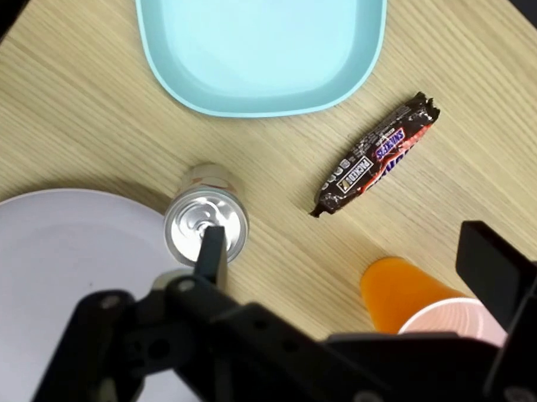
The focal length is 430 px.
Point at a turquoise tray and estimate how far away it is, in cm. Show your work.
Pixel: (261, 49)
Opposite edges: (144, 50), (379, 50)
Span in the image = 379 - 144 = 235 px
Real span: about 17.9 cm
Distance = focal length * real span / span in the image = 430 * 17.9 / 235 = 32.8 cm
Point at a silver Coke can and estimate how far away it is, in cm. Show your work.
Pixel: (206, 206)
Opposite edges: (164, 218), (244, 210)
Span in the image = sqrt((244 - 164)^2 + (218 - 210)^2) = 80 px
Real span: about 5.1 cm
Distance = focal length * real span / span in the image = 430 * 5.1 / 80 = 27.4 cm
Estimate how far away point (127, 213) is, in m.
0.37
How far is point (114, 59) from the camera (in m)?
0.35
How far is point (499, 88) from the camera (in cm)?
38.3
